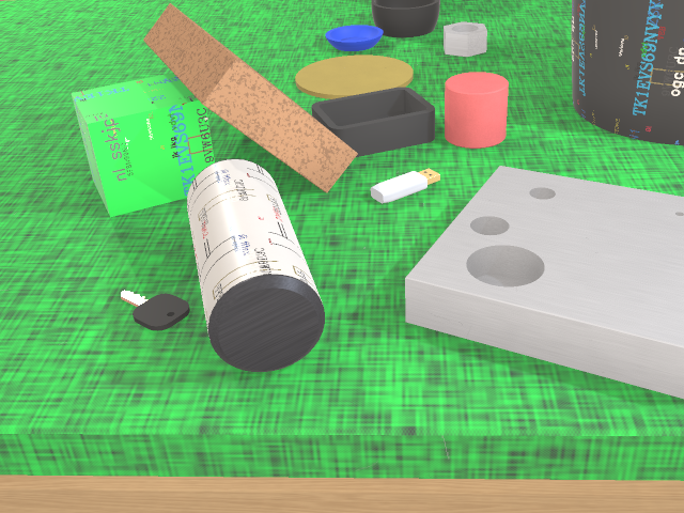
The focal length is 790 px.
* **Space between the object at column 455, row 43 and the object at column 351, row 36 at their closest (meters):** 0.060
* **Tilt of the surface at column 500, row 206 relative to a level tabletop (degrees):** 0
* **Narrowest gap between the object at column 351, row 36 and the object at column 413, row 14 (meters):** 0.007
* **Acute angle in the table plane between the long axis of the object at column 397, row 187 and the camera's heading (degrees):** 59
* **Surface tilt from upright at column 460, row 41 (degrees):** 1
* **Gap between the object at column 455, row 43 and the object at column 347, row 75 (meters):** 0.048
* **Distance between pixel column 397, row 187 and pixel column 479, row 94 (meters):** 0.098
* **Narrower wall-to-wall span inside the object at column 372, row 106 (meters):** 0.047
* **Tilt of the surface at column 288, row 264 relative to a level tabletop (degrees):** 31
